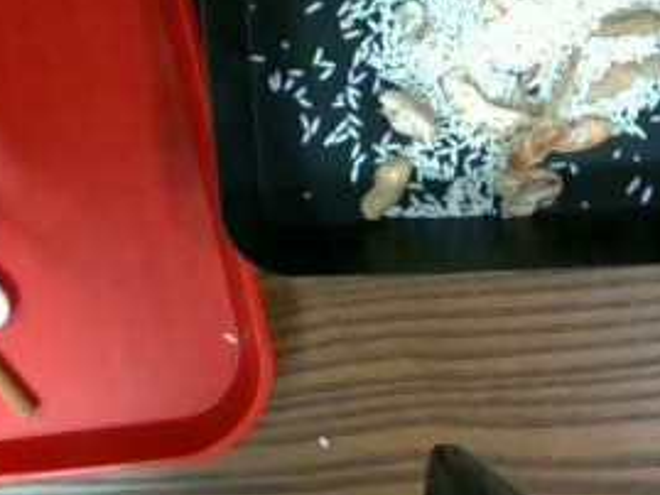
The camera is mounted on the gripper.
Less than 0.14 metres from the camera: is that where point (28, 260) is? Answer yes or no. No.
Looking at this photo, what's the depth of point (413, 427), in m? Roughly 0.339 metres.
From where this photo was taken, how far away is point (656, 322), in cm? It's about 32.3 centimetres away.
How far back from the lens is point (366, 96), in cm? Depth: 30.1 centimetres.
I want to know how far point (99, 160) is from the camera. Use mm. It's 313 millimetres away.
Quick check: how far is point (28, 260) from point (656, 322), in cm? Looks like 24.8 centimetres.
